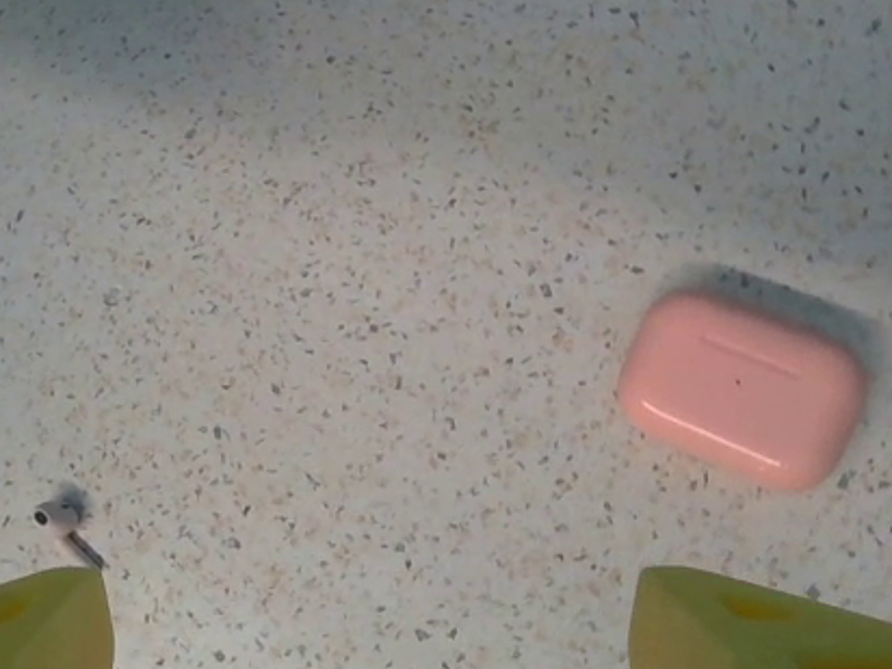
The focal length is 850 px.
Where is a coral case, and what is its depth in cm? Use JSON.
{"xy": [745, 386], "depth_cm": 22.4}
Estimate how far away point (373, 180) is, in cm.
30.1
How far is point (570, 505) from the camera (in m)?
0.253
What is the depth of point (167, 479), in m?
0.303
